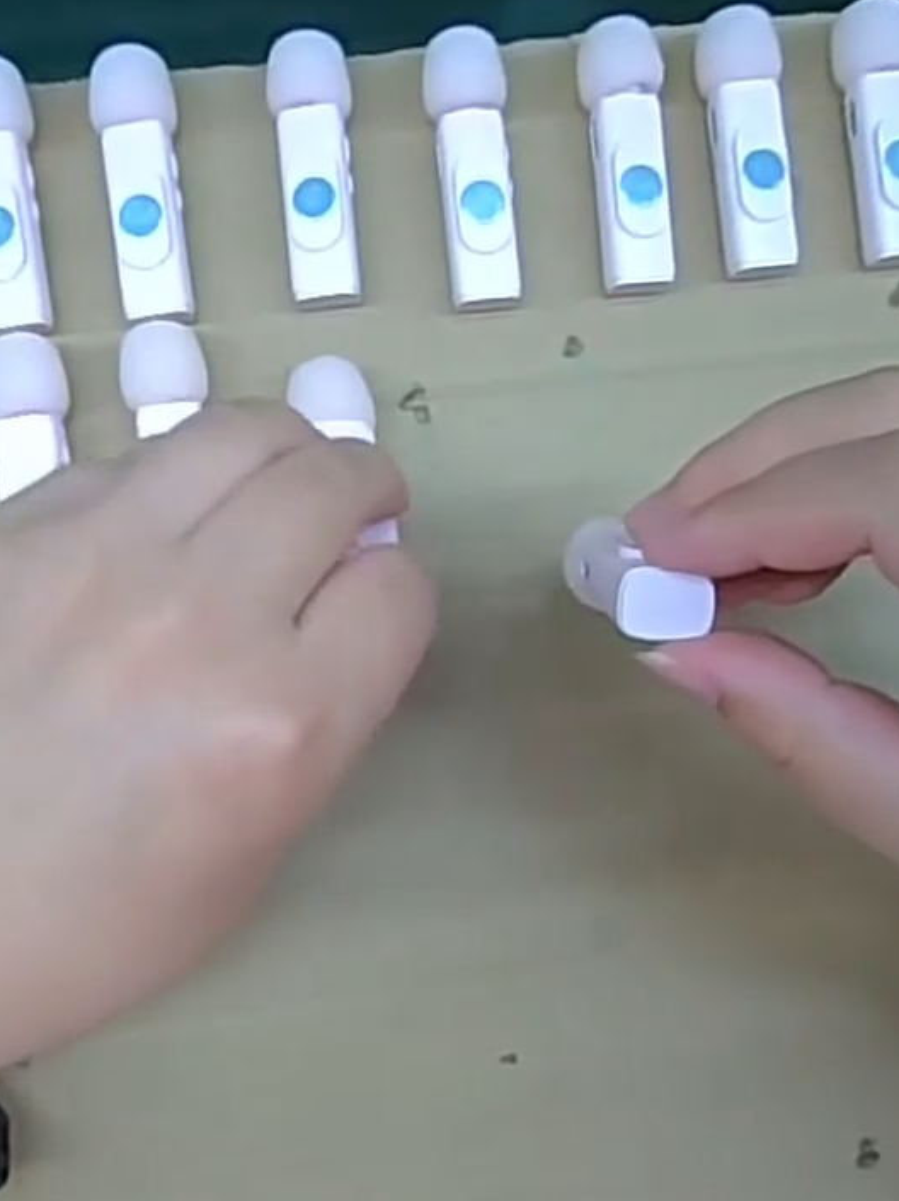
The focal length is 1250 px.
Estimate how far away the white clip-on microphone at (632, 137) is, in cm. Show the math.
Edge pixels: (618, 15), (635, 291)
Physical size across the line of sight ≈ 6.7 cm
Apparent size = √((635 − 618)² + (291 − 15)²) = 277 px
Distance from the camera = focal length × physical size ÷ apparent size = 1250 × 6.7 ÷ 277 = 30.2 cm
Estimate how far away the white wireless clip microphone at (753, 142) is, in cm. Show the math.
Edge pixels: (732, 5), (762, 274)
Physical size across the line of sight ≈ 6.5 cm
Apparent size = √((762 − 732)² + (274 − 5)²) = 271 px
Distance from the camera = focal length × physical size ÷ apparent size = 1250 × 6.5 ÷ 271 = 30.0 cm
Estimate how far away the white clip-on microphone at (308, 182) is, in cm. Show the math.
Edge pixels: (306, 29), (318, 304)
Physical size across the line of sight ≈ 6.5 cm
Apparent size = √((318 − 306)² + (304 − 29)²) = 275 px
Distance from the camera = focal length × physical size ÷ apparent size = 1250 × 6.5 ÷ 275 = 29.5 cm
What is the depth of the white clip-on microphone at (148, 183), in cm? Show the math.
Edge pixels: (127, 43), (152, 320)
Physical size across the line of sight ≈ 6.5 cm
Apparent size = √((152 − 127)² + (320 − 43)²) = 278 px
Distance from the camera = focal length × physical size ÷ apparent size = 1250 × 6.5 ÷ 278 = 29.2 cm
